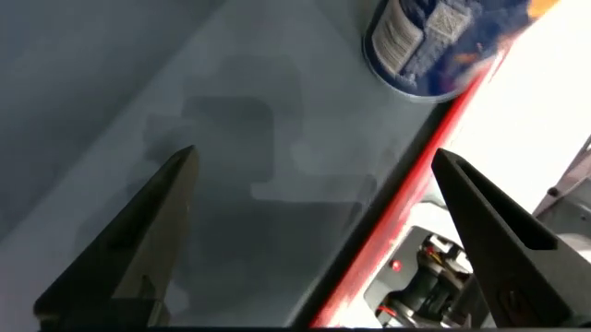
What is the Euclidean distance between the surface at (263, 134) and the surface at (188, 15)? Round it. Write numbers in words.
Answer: nine centimetres
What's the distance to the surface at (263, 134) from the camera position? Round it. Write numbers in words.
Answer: sixteen centimetres
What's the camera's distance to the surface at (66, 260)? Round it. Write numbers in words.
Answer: fifteen centimetres
